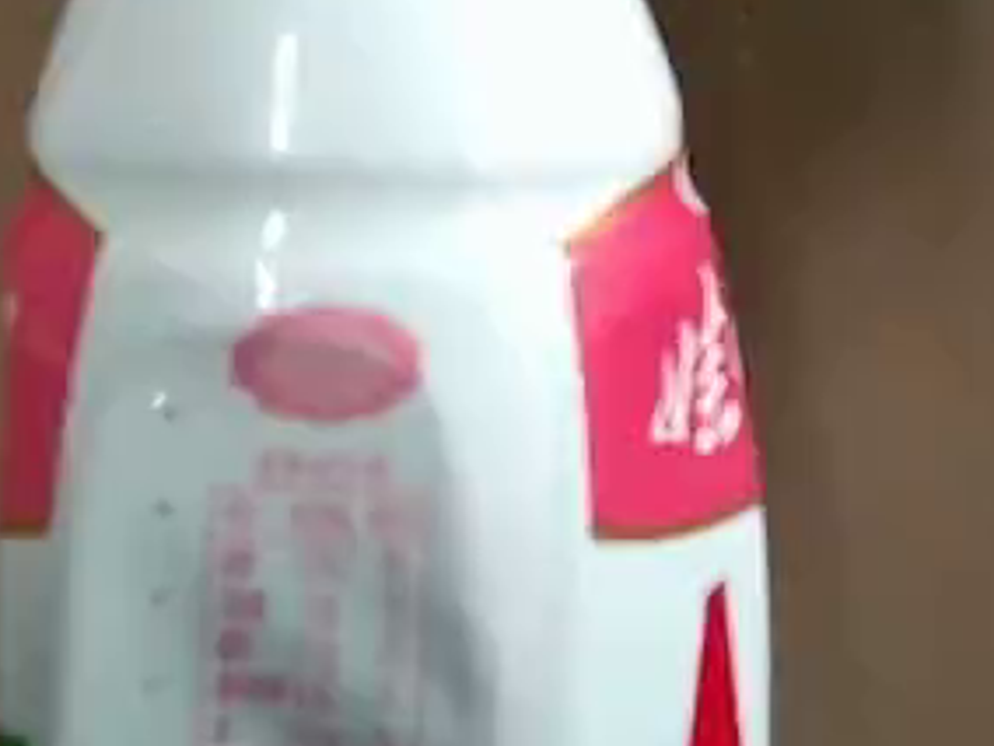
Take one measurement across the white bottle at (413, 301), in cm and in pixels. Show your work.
Actual size ≈ 4.9 cm
Edges: (12, 301), (722, 301)
Size in pixels = 722 - 12 = 710 px
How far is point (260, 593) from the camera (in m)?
0.084
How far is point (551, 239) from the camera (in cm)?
8.7
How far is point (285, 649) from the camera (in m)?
0.084
